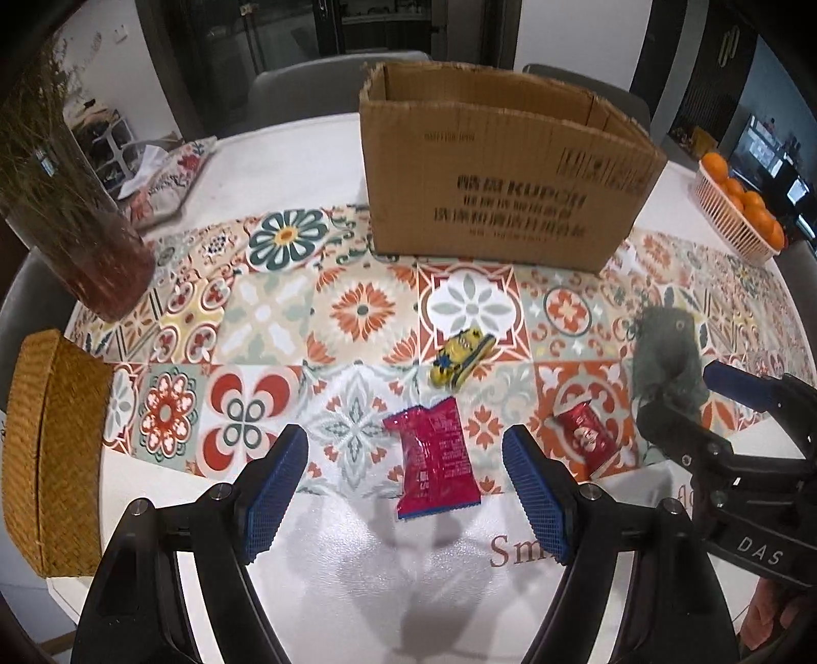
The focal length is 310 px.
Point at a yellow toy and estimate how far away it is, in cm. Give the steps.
Pixel: (458, 358)
Edge pixels: (434, 385), (481, 331)
Span in the image = √((481 - 434)² + (385 - 331)²) = 72 px
Physical span ≈ 5.1 cm
Distance from the camera = focal length · physical span / span in the image = 310 · 5.1 / 72 = 22.0 cm
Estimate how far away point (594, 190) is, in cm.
18.4
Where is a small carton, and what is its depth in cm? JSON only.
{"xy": [483, 162], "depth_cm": 18.3}
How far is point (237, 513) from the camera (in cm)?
6.7
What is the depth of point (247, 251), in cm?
30.2
